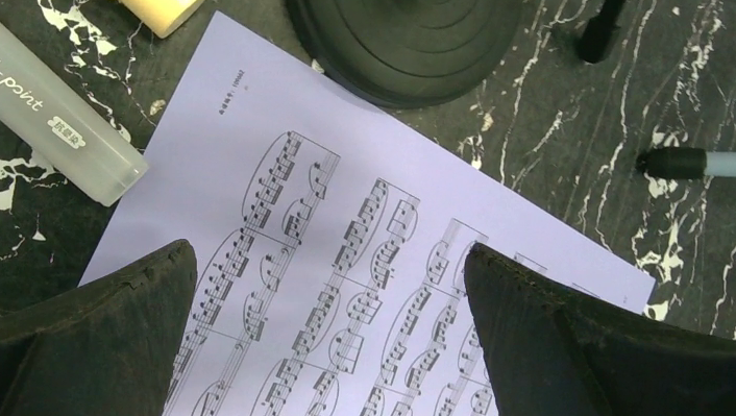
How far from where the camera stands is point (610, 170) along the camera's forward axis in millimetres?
269

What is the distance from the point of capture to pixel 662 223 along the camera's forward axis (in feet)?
0.961

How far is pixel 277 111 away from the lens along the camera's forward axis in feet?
0.613

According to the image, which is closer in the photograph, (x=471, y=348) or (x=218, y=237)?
(x=218, y=237)

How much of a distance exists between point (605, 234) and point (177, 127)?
0.792 ft

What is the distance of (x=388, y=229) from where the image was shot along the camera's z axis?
21.6 centimetres

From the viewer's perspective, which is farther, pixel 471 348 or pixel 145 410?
pixel 471 348

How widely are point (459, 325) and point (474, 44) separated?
0.139 metres

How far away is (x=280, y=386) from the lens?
20.4 cm

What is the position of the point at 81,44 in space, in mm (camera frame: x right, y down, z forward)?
(-104, -60, 155)

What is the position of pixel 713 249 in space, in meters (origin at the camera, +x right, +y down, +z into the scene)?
(0.231, 0.028, 0.316)

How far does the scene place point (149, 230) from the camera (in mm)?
173

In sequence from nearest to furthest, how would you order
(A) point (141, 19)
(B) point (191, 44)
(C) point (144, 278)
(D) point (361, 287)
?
(C) point (144, 278) < (A) point (141, 19) < (B) point (191, 44) < (D) point (361, 287)

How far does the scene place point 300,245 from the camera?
0.199m

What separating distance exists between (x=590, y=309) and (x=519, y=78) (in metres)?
0.169

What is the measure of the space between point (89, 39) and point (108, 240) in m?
0.075

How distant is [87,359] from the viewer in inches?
3.21

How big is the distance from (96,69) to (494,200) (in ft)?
0.623

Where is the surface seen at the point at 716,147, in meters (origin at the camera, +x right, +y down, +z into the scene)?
(0.225, -0.039, 0.304)

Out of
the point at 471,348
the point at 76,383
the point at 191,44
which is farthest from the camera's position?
the point at 471,348

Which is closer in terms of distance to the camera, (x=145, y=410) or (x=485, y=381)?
(x=145, y=410)

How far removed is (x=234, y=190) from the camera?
0.184 m

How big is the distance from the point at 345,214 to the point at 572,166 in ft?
0.447
